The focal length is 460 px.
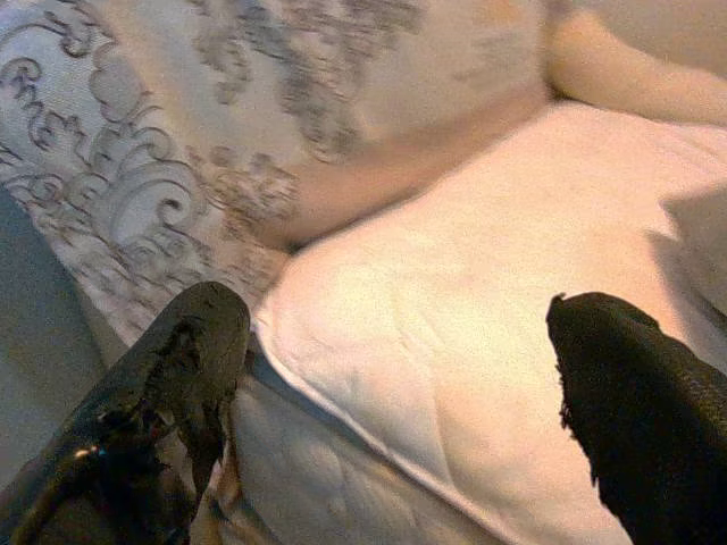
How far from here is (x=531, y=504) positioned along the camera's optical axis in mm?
332

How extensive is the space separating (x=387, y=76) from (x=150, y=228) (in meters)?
0.32

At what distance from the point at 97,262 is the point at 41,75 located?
0.11 m

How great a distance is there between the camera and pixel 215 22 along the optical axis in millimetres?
369

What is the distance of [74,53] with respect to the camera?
0.890ft

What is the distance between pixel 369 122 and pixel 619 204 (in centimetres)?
38.7

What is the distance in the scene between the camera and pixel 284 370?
15.94 inches

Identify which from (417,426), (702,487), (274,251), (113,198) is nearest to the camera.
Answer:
(702,487)

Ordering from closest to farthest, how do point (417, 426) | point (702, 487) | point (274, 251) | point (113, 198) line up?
point (702, 487), point (113, 198), point (417, 426), point (274, 251)

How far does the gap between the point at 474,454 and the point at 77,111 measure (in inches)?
13.88

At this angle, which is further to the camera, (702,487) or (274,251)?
(274,251)

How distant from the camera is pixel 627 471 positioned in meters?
0.07

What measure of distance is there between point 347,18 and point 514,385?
1.242 ft

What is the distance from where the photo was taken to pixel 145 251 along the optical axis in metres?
0.32

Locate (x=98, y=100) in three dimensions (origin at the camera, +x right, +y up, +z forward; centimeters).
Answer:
(-16.1, 10.3, 28.2)

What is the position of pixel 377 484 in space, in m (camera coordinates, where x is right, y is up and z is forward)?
(0.013, -0.185, 0.401)

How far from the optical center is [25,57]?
0.25m

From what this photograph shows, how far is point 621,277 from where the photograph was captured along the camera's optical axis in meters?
0.49

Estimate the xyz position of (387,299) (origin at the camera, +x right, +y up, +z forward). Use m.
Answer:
(0.024, -0.028, 0.443)

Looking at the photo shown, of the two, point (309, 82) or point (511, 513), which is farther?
point (309, 82)

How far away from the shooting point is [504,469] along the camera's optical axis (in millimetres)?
343

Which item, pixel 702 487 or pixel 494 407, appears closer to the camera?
pixel 702 487

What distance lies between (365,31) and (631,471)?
49.5 centimetres
